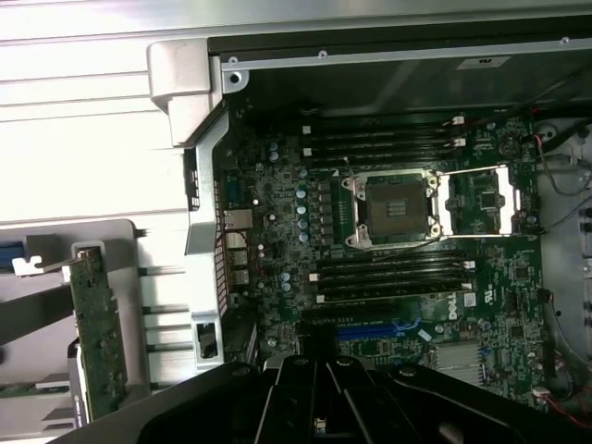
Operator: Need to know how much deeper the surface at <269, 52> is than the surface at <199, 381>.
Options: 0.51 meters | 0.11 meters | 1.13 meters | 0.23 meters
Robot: 0.11 meters
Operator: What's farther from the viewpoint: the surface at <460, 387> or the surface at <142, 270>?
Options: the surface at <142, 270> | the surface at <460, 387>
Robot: the surface at <142, 270>
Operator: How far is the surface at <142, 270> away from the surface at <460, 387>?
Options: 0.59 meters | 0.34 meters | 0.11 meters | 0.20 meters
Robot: 0.34 meters
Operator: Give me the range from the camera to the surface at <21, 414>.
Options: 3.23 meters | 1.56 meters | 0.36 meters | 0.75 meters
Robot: 0.36 meters
